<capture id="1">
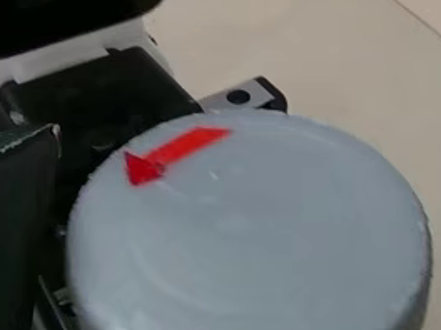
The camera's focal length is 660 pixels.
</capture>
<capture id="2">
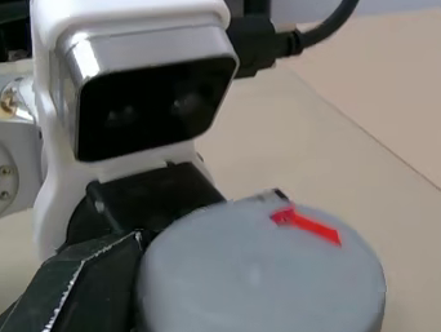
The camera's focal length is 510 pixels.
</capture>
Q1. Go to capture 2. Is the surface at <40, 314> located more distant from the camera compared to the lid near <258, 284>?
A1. No.

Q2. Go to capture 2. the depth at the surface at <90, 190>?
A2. Roughly 15.5 centimetres from the viewpoint.

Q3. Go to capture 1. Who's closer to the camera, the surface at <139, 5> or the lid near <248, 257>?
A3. The nearer one is the lid near <248, 257>.

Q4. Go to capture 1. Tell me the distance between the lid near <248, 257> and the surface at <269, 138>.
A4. About 2.1 centimetres.

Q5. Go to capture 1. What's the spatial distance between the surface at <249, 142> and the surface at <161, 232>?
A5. They're about 1.9 centimetres apart.

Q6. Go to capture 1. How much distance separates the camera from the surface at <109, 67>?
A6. The surface at <109, 67> sits about 14.2 centimetres away.

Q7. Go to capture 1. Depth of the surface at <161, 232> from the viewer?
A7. 8.0 centimetres or so.

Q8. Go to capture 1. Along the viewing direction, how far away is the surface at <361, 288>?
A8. Close to 7.6 centimetres.

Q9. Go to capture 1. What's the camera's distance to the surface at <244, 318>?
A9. About 7.3 centimetres.

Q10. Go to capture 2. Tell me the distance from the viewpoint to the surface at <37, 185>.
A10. Around 20.6 centimetres.

